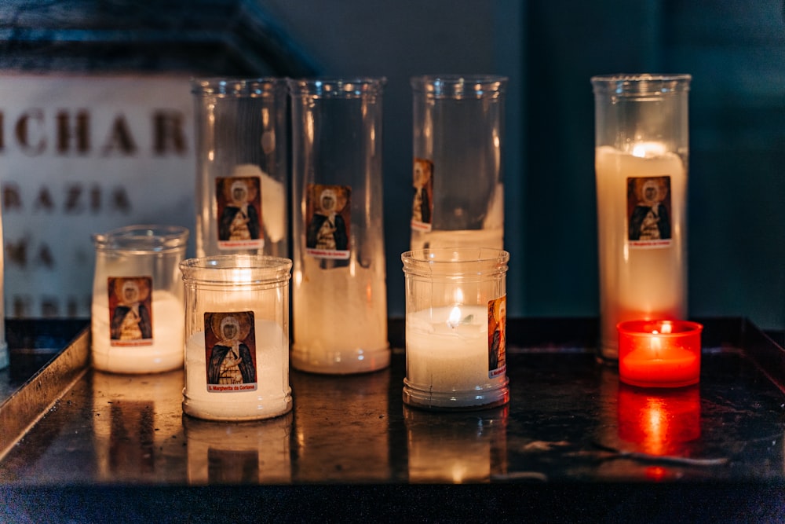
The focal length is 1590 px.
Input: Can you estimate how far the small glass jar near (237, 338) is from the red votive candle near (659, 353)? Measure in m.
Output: Between the red votive candle near (659, 353) and the small glass jar near (237, 338), the distance is 0.264 metres.
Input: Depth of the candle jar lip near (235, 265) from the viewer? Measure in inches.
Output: The candle jar lip near (235, 265) lies at roughly 38.3 inches from the camera.
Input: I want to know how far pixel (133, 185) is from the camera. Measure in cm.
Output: Measured from the camera, pixel (133, 185) is 124.8 centimetres away.
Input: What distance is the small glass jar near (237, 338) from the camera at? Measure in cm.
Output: The distance from the camera to the small glass jar near (237, 338) is 92.5 centimetres.
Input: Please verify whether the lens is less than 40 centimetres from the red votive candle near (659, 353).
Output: No.
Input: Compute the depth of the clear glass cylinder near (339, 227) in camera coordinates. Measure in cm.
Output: The clear glass cylinder near (339, 227) is at a depth of 101.8 centimetres.
